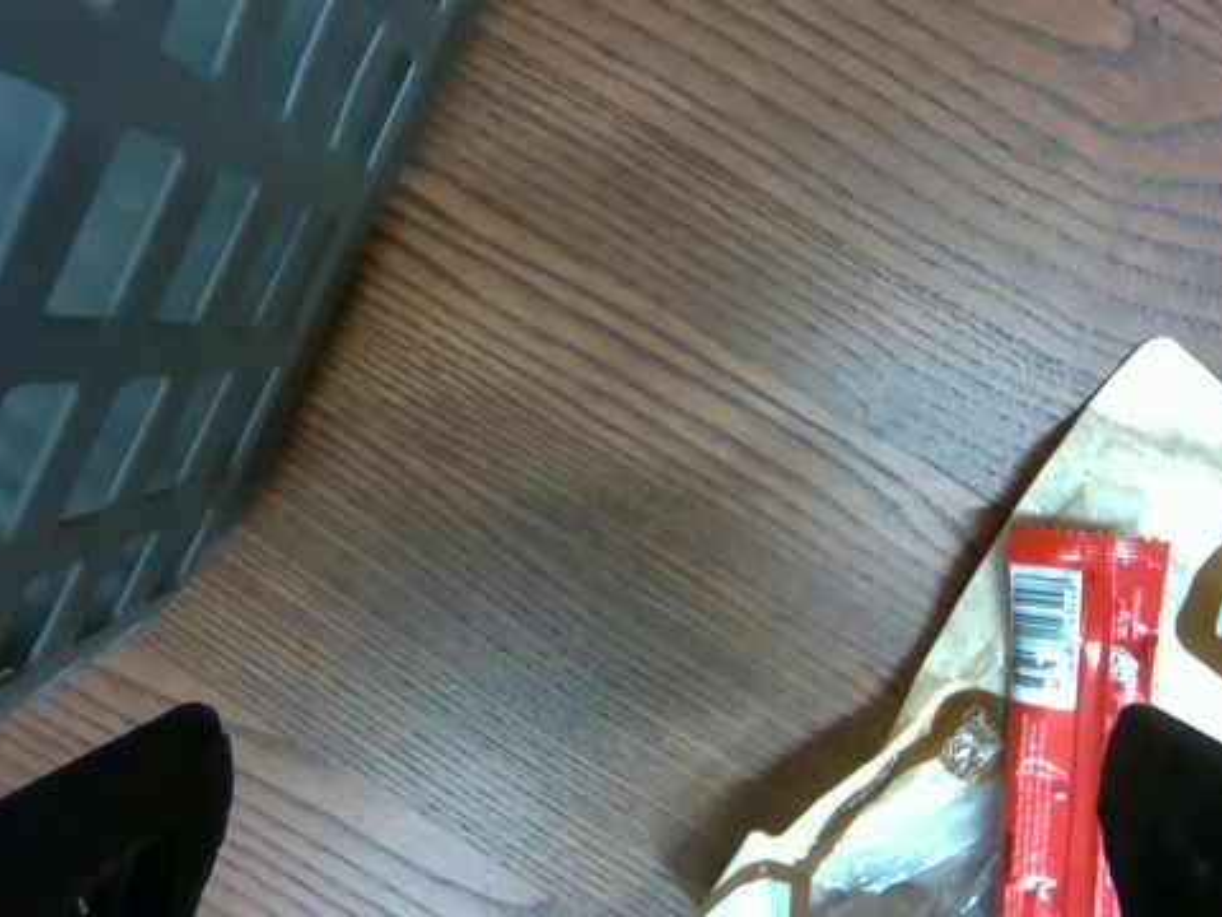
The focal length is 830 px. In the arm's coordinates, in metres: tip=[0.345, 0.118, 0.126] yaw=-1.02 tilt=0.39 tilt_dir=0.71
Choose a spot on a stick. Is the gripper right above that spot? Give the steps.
Stick: at (1057, 689)
Where the gripper would land: (682, 551)
Offset right in the image ≈ 0.090 m
Offset up in the image ≈ -0.026 m
Image right, in the arm's axes = (cos(yaw), sin(yaw)) = (cos(-1.02), sin(-1.02)) = (0.523, -0.852)
Image up, in the arm's axes = (-sin(yaw), cos(yaw)) = (0.852, 0.523)
Move = offset right × image right + offset up × image up = 0.090 × (0.523, -0.852) + (-0.026) × (0.852, 0.523) = (0.025, -0.090) m
New position = tip + move = (0.345, 0.118) + (0.025, -0.090) = (0.370, 0.028) m
Length of the move = √(0.025² + (-0.090)²) = 0.093 m
Lined up (within 0.02 m)? 0.093 ≥ 0.02, so no
